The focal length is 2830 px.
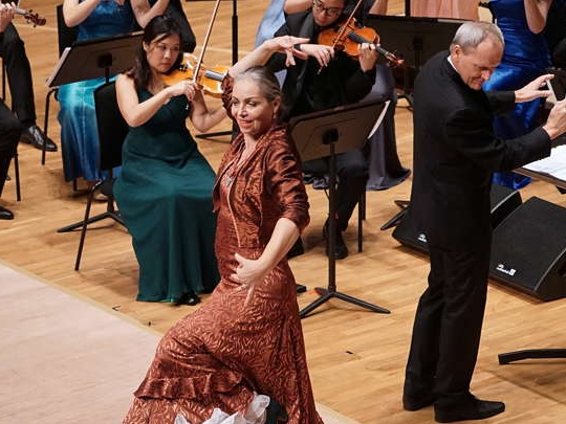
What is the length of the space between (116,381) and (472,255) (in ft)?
5.16

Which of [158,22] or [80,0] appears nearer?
[158,22]

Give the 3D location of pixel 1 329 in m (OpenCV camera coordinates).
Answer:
(-1.04, 0.43, 10.42)

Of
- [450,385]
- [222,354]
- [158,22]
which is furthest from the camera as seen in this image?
[158,22]

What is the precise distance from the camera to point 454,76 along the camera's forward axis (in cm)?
838

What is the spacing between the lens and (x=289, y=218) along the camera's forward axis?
24.1 ft

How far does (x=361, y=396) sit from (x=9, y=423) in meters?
1.17

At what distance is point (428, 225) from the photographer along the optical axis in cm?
862

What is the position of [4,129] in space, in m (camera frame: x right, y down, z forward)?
(-1.23, -0.37, 12.47)

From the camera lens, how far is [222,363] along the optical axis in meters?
7.44

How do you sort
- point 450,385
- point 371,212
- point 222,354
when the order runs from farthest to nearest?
point 371,212
point 450,385
point 222,354

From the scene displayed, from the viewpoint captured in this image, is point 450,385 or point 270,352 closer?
point 270,352

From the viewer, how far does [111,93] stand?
11192mm

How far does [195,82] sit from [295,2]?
277cm

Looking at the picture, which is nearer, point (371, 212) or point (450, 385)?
point (450, 385)

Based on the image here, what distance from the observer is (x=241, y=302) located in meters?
7.44

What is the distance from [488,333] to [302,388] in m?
2.75

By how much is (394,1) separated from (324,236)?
7.30m

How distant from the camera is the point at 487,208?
28.1ft

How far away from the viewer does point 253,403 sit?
7.43 meters

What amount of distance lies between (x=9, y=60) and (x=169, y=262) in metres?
3.12

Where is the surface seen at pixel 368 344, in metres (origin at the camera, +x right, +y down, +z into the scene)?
(0.30, 0.47, 10.08)

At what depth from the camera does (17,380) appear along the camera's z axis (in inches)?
379
